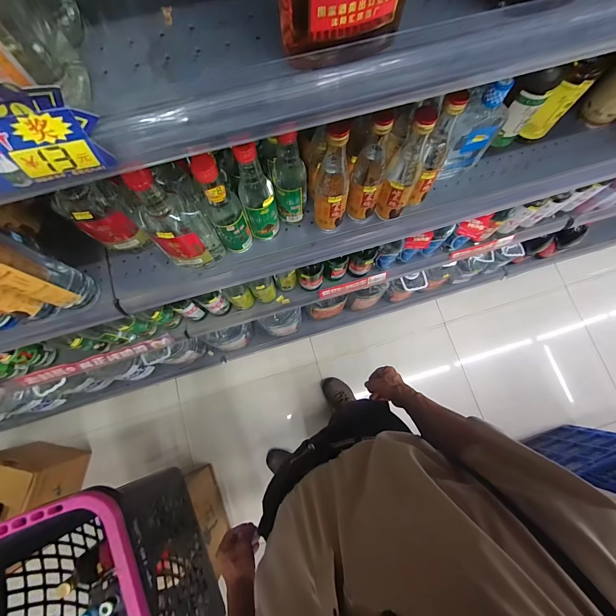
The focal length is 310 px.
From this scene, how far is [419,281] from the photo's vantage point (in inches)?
42.23

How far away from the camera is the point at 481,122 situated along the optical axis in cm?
50.1

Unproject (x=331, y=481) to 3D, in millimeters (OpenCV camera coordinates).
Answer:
(28, 202, 363)

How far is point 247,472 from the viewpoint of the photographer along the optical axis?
125.2 cm

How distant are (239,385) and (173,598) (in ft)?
2.36

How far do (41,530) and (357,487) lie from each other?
3.063 feet

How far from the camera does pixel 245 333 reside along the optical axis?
3.548 ft

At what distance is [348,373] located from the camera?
1349 millimetres

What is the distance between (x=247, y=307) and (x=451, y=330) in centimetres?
167.6

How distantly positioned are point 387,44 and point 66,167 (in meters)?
0.27

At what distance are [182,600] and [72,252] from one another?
0.81 metres

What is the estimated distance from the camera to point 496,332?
1882 mm

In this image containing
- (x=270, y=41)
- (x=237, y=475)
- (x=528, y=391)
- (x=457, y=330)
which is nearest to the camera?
(x=270, y=41)

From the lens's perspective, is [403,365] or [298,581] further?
[403,365]

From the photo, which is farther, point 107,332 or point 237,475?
point 237,475

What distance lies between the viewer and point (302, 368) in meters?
1.36

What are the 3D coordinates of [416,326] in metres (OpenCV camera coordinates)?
(0.466, 0.081, 1.340)

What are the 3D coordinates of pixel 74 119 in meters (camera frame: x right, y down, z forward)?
(-0.166, -0.134, 0.221)

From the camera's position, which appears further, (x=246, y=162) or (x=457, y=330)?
(x=457, y=330)

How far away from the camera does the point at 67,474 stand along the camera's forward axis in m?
1.15

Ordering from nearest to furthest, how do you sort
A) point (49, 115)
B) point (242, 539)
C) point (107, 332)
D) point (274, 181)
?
point (49, 115) → point (274, 181) → point (242, 539) → point (107, 332)

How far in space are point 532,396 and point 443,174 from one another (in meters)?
1.45

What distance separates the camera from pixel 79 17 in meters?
0.25
